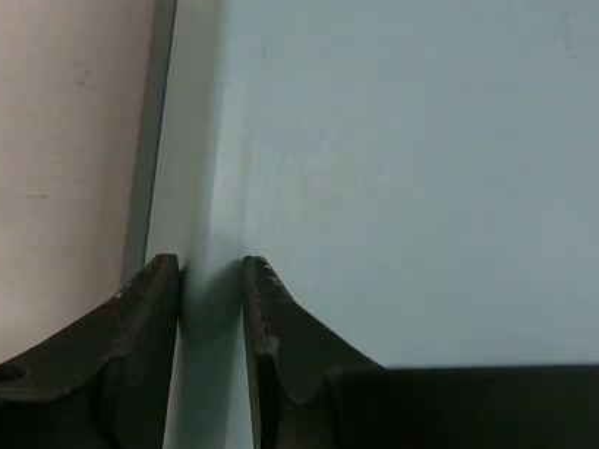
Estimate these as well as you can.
the spot at pixel 123,107 z distance from camera (inches): 12
the spot at pixel 104,192/the spot at pixel 138,356 closer to camera: spot at pixel 138,356
depth at the spot at pixel 344,164 (inches): 6
the spot at pixel 103,2 to the spot at pixel 369,435 depth separation (inches): 10
the spot at pixel 103,2 to the spot at pixel 104,192 dist (inches): 4
depth to the spot at pixel 68,103 (inches): 11
Euclidean distance the spot at pixel 123,107 to the spot at pixel 138,356 (inches): 10
